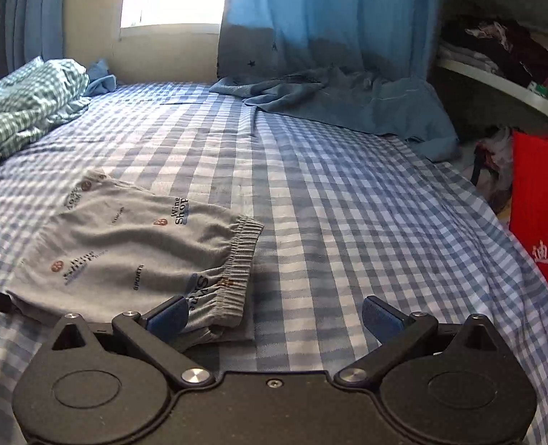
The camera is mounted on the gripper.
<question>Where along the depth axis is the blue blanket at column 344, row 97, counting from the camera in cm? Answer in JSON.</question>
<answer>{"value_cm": 92.9}</answer>
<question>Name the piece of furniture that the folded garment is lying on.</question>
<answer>a bed</answer>
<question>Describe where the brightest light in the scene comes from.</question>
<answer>the window at the back</answer>
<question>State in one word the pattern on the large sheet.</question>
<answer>checked</answer>
